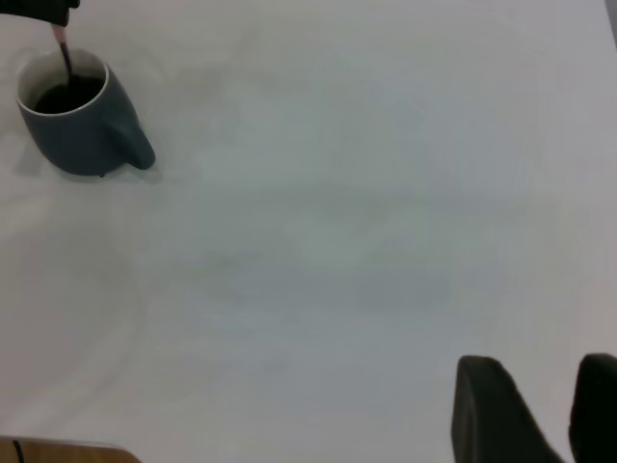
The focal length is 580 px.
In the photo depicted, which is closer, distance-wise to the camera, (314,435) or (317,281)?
(314,435)

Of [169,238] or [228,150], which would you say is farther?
[228,150]

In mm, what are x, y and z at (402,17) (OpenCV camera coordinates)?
(113, -248, 670)

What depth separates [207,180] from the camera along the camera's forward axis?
56.5 cm

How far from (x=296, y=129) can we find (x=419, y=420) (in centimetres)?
30.2

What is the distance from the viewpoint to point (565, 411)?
0.46m

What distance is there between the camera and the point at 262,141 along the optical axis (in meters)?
0.59

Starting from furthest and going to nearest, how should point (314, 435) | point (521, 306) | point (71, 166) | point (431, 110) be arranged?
point (431, 110) > point (71, 166) > point (521, 306) > point (314, 435)

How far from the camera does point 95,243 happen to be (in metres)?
0.53

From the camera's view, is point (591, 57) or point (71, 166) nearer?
point (71, 166)

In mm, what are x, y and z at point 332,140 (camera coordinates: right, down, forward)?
(29, -97, 588)

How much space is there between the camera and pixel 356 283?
1.688 ft

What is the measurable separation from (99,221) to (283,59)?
262 mm

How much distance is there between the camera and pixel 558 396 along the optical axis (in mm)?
469

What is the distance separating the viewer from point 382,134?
592mm

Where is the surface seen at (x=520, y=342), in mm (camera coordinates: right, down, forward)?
(180, 88, 490)

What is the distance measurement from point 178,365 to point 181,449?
6.5cm

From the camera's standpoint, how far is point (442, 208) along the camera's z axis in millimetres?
551

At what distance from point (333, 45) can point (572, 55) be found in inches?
10.24

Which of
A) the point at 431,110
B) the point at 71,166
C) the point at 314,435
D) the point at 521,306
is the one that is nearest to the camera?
the point at 314,435

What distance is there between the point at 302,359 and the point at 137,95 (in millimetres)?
329

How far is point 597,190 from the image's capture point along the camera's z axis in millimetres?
562

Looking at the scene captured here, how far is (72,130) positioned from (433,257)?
1.097ft
